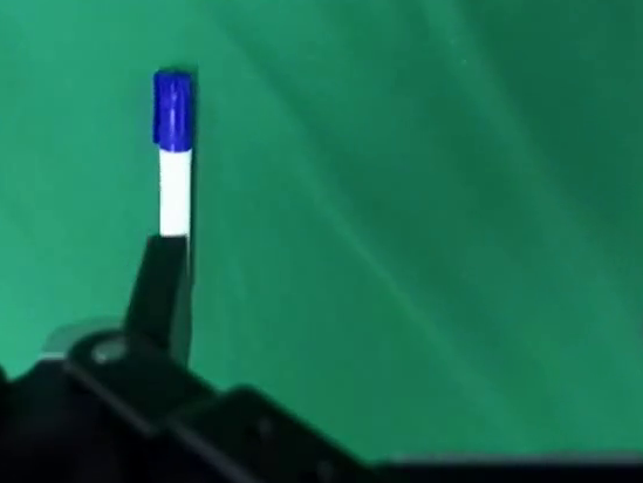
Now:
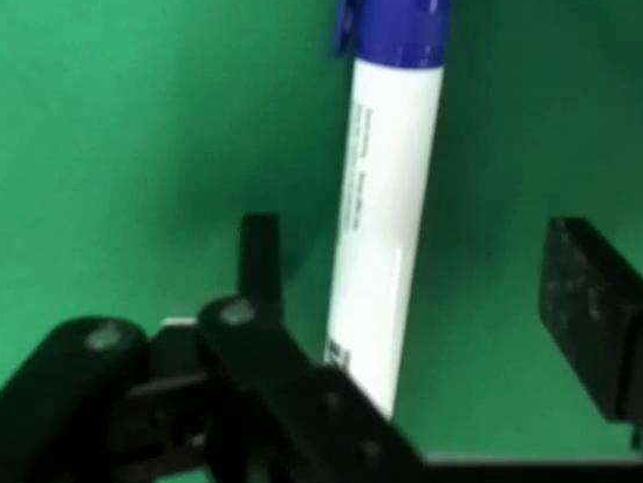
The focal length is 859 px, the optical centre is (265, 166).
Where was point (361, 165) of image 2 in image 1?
[165, 174]
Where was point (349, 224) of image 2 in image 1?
[163, 194]
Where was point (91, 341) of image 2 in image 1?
on the gripper
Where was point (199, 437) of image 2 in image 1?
on the gripper
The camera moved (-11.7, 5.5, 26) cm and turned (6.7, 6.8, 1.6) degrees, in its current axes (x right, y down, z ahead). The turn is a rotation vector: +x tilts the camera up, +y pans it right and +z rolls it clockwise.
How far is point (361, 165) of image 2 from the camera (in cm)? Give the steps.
Match in image 1: (165, 174)
Lens distortion: small
Corrected for the turn = (165, 174) rotated by (-6.7, -6.8, -1.6) degrees = (60, 281)
Shift in x = 60 - 361 = -301 px
Pixels from centre = 60 - 265 = -205 px
Depth = (focal length × move right - pixels from centre × move ahead) / shift = (859 × (-11.7) - (-205) × 26) / (-301) = (-10050.3 - (-5330)) / (-301) = -4720.3 / (-301) = 15.7 cm
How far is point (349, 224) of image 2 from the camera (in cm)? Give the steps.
Match in image 1: (163, 194)
Lens distortion: small
Corrected for the turn = (163, 194) rotated by (-6.7, -6.8, -1.6) degrees = (58, 302)
Shift in x = 58 - 349 = -291 px
Pixels from centre = 58 - 265 = -207 px
Depth = (focal length × move right - pixels from centre × move ahead) / shift = (859 × (-11.7) - (-207) × 26) / (-291) = (-10050.3 - (-5382)) / (-291) = -4668.3 / (-291) = 16.0 cm
